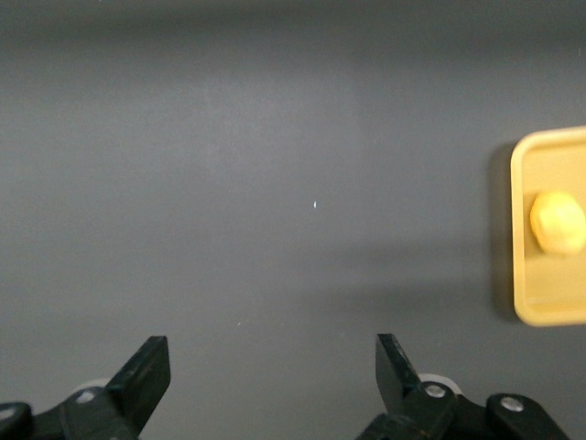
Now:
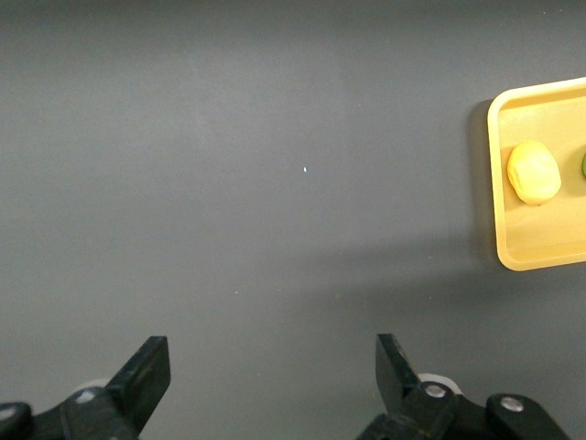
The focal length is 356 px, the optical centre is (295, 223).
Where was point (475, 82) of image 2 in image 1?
[499, 122]
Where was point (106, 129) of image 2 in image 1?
[118, 154]
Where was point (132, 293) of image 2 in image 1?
[135, 318]
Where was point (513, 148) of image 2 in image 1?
[537, 194]
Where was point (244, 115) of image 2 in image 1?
[256, 146]
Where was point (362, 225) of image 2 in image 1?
[371, 264]
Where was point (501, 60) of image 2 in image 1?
[529, 100]
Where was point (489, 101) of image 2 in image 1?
[513, 142]
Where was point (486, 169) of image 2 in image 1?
[507, 214]
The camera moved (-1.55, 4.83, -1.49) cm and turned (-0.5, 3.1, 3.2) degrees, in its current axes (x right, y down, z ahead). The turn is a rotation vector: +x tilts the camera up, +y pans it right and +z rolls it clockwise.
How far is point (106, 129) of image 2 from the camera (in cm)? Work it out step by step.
Same point in image 1: (118, 154)
Lens distortion: small
Without the rotation = (118, 154) rotated by (0.5, -3.1, -3.2) degrees = (89, 160)
Shift in y = 160 - 129 = 31 px
Pixels from centre = 160 - 223 = -63 px
Depth = (focal length * move down - pixels from centre * move ahead) / shift = (356 * 4.83 - (-63) * (-1.49)) / 31 = (1719.48 - 93.87) / 31 = 1625.61 / 31 = 52.4 cm
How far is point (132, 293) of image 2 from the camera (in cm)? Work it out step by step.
Same point in image 1: (135, 318)
Lens distortion: small
Without the rotation = (135, 318) rotated by (0.5, -3.1, -3.2) degrees = (117, 327)
Shift in y = 327 - 293 = 34 px
Pixels from centre = 327 - 223 = 104 px
Depth = (focal length * move down - pixels from centre * move ahead) / shift = (356 * 4.83 - 104 * (-1.49)) / 34 = (1719.48 - (-154.96)) / 34 = 1874.44 / 34 = 55.1 cm
